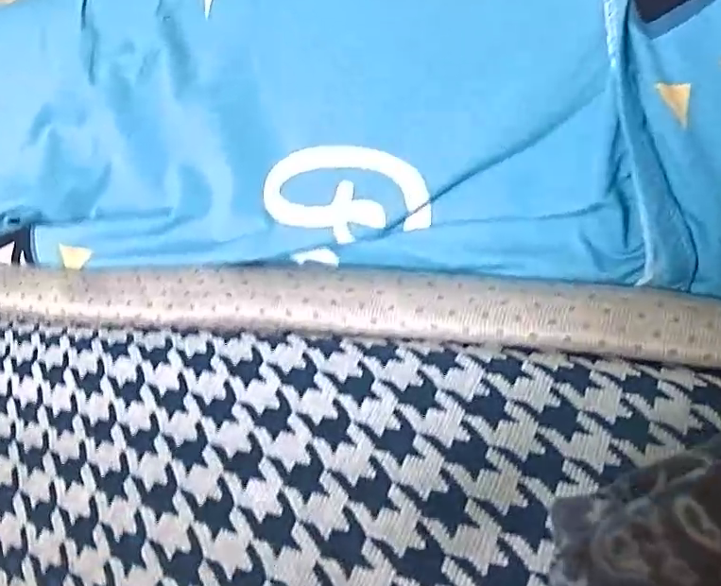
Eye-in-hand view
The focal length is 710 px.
What's the distance between the surface at x=329, y=564 and the surface at x=540, y=489? A rough figure will do. Approximately 0.07 metres
From this vantage point, how far off is the surface at x=329, y=564? A rough figure will do. Approximately 0.20 metres
Verify: the surface at x=540, y=489 has smaller depth from the camera than the surface at x=98, y=436. Return a boolean. True
How far into the scene is the surface at x=295, y=90, counting from the camera? A rough figure will do. Approximately 0.30 metres
Which one's nearer, the surface at x=43, y=324 or the surface at x=112, y=441? The surface at x=112, y=441
